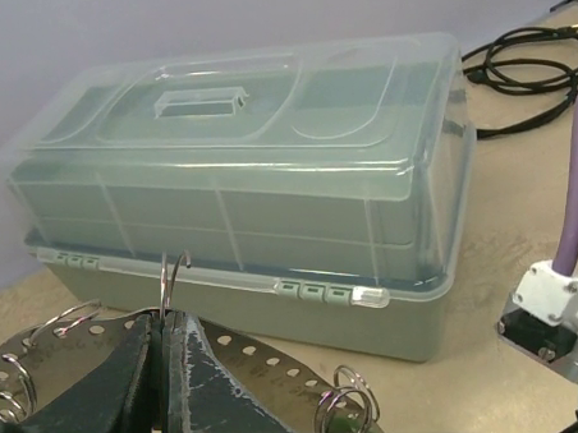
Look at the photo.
The distance from the camera to pixel x=370, y=353 comes out to 50.4 cm.
The distance from the camera to pixel x=145, y=235 comes out to 47.0 cm.
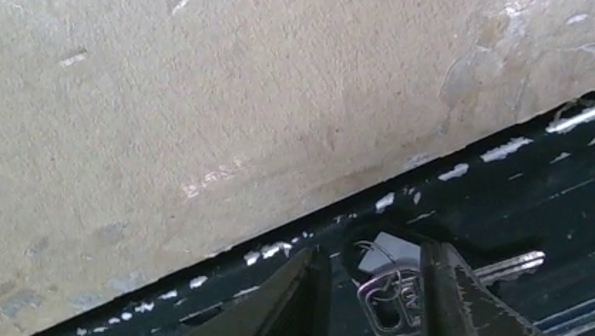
The distance from the camera to pixel x=100, y=222 comes out to 17.6 cm.
The distance from the camera to pixel x=20, y=40 comes out to 15.4 cm.
